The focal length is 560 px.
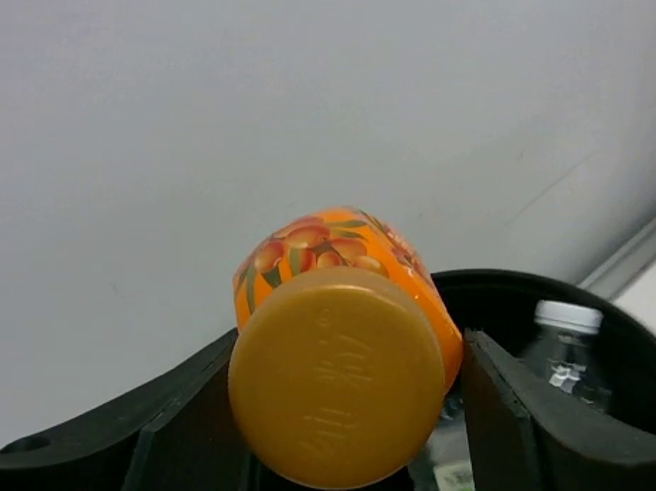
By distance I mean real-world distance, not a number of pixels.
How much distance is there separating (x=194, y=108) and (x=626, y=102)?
0.493m

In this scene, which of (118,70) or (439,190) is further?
(439,190)

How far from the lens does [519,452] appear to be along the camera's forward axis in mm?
76

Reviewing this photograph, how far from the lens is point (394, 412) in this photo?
4.17 inches

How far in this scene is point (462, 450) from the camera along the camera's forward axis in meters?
0.341

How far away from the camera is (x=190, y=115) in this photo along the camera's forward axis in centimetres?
33.9

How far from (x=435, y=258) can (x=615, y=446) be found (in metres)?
0.463

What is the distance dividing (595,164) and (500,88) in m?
0.213

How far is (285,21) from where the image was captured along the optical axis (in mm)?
348

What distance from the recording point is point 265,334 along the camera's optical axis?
107 mm

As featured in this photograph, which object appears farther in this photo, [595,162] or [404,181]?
[595,162]

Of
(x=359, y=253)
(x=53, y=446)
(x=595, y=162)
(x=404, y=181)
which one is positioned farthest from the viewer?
(x=595, y=162)

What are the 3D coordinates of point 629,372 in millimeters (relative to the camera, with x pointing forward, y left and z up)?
(289, -167, -70)

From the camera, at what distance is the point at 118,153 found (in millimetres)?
326

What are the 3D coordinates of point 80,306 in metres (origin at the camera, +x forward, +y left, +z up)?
(0.349, 0.150, -0.037)

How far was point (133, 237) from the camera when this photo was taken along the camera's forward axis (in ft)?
1.148

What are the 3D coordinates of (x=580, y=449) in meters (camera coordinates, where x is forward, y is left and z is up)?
(0.063, -0.030, -0.025)

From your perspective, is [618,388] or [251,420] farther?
[618,388]

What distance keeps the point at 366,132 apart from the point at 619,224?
46.5 cm

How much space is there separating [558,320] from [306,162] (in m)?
0.202

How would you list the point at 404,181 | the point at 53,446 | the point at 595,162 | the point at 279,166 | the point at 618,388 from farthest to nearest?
the point at 595,162 > the point at 404,181 > the point at 279,166 > the point at 618,388 > the point at 53,446

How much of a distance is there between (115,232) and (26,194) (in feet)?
0.169

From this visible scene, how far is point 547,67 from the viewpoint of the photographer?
0.502 m
